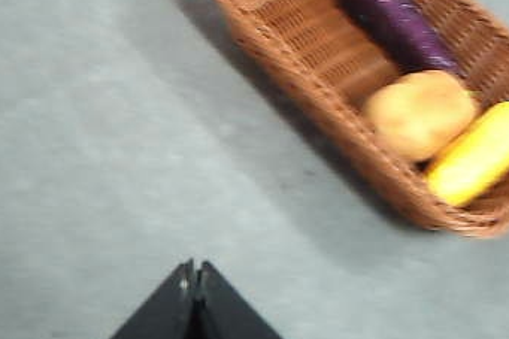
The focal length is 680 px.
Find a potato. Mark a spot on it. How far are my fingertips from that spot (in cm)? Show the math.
Where the fingertips would meet: at (194, 284), depth ~ 13.3 cm
Potato: at (421, 115), depth ~ 48.8 cm
Ahead = object depth - fingertip depth = 48.8 - 13.3 = 35.5 cm
Right of the fingertips ~ 16.3 cm
Down from the fingertips ~ -5.0 cm
Total distance = sqrt(ahead**2 + right**2 + down**2) = sqrt(35.5**2 + 16.3**2 + (-5.0)**2) = 39.4 cm
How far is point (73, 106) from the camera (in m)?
0.51
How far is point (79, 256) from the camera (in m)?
0.43
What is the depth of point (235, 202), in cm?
48.1
